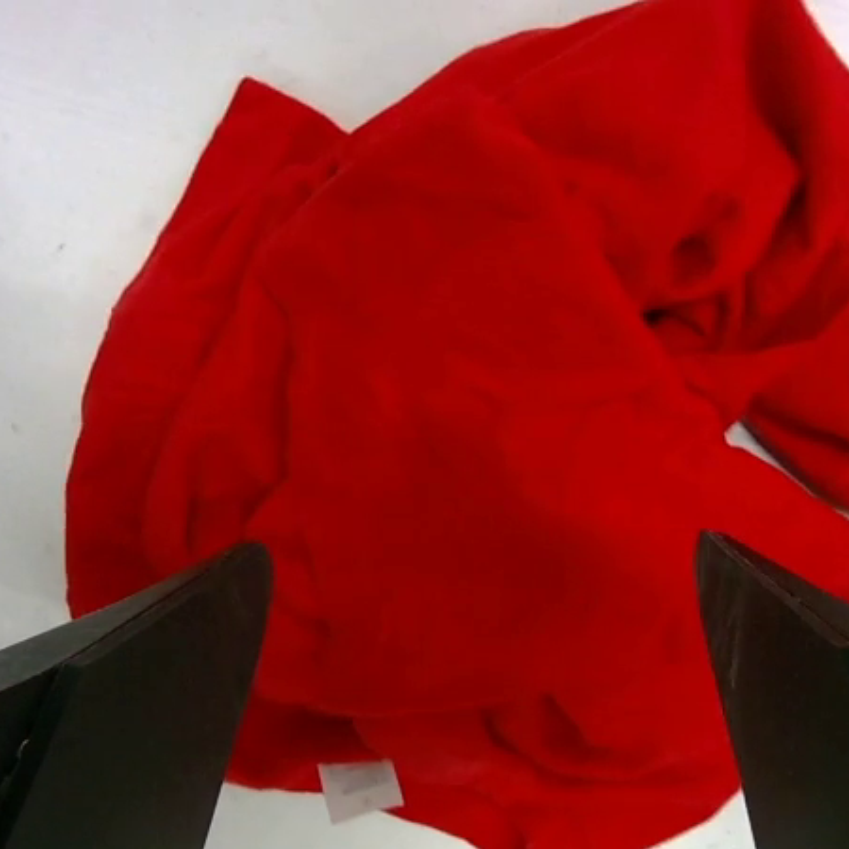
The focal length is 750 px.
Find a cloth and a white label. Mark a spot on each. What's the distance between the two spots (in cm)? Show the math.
Cloth: pixel (466, 416), depth ~ 20.2 cm
White label: pixel (359, 789), depth ~ 25.8 cm
Offset in the image plane ~ 13.3 cm
Depth offset = 25.8 - 20.2 = 5.6 cm
Distance = sqrt(offset in the image plane**2 + depth offset**2) = sqrt(13.3**2 + 5.6**2) = 14.4 cm
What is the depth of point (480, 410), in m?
0.200
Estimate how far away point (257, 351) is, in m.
0.235
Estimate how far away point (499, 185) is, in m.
0.188
